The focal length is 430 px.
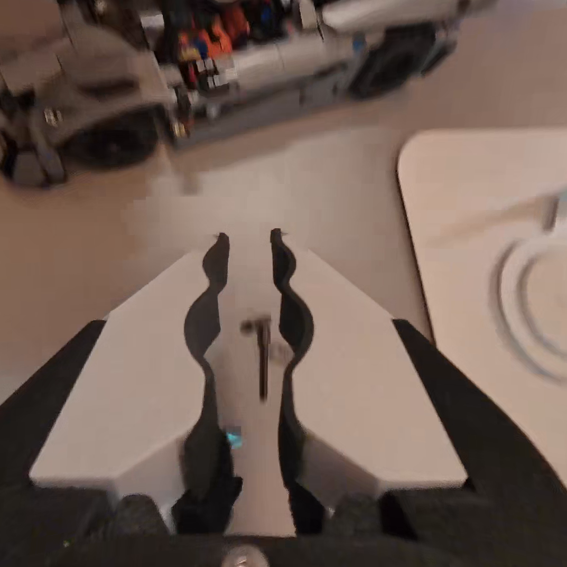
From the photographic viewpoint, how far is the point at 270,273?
0.226 meters

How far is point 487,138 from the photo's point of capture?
0.916 ft

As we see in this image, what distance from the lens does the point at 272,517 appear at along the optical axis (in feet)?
0.652

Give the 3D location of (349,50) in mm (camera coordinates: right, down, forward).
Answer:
(31, -118, 216)

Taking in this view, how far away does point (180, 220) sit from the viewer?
0.722 ft

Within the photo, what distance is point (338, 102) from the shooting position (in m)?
0.262

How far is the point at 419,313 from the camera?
243 millimetres

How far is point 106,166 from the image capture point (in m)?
0.210

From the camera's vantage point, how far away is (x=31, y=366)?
0.610ft

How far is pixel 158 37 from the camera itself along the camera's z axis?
190 mm

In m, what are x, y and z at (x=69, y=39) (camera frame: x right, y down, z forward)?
(-0.092, -0.104, 0.172)

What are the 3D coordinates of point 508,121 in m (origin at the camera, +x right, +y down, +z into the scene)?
(0.145, -0.107, 0.292)
